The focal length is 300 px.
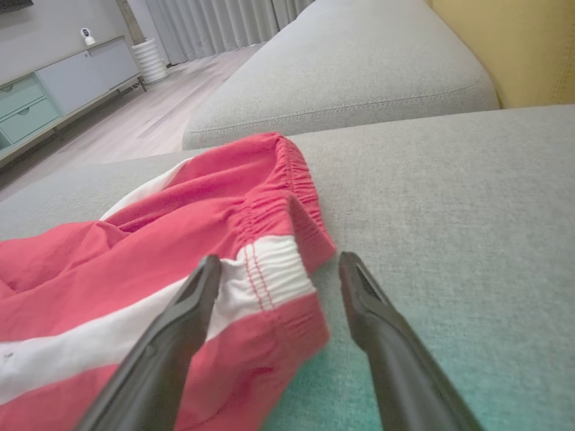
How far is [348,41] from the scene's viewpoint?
653 millimetres

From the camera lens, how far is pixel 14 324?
12.9cm

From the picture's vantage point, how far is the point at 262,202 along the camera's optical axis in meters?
0.146

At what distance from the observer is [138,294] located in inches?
5.14

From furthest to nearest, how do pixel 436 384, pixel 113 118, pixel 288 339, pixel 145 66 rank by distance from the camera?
pixel 145 66 > pixel 113 118 > pixel 288 339 > pixel 436 384

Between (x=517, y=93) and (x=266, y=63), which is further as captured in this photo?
(x=266, y=63)

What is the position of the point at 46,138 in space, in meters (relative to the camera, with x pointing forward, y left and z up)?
(2.242, 1.888, 0.607)

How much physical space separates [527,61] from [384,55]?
0.700 ft

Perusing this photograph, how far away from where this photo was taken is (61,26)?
8.009 ft

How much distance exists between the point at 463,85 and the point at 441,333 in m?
0.447

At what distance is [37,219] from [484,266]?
41.9cm

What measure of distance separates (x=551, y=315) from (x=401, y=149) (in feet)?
0.528

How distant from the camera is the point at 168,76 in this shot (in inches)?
126.16

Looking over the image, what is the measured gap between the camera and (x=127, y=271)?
0.141 meters

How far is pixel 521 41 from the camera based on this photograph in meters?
0.411

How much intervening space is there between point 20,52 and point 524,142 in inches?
122.69

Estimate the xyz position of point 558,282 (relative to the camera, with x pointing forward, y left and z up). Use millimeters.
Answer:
(127, -118, -29)

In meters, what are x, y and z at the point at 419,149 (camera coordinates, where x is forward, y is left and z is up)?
(0.241, -0.104, 0.052)

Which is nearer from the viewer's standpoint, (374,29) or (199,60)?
(374,29)

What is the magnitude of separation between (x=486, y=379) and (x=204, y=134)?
1.814 ft

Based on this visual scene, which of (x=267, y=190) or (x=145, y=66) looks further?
(x=145, y=66)

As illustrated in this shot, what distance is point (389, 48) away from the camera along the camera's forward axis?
1.848ft

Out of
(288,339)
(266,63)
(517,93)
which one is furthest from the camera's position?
(266,63)
